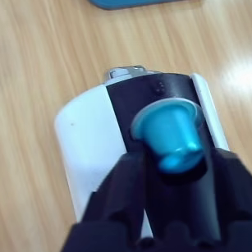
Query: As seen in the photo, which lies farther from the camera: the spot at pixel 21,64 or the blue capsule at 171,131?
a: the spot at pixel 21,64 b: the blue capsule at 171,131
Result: a
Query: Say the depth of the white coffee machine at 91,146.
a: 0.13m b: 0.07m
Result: a
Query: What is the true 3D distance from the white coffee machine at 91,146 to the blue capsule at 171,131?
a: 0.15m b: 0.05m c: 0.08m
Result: b
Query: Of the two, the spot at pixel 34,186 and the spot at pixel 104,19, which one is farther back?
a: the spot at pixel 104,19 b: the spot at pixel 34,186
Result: a
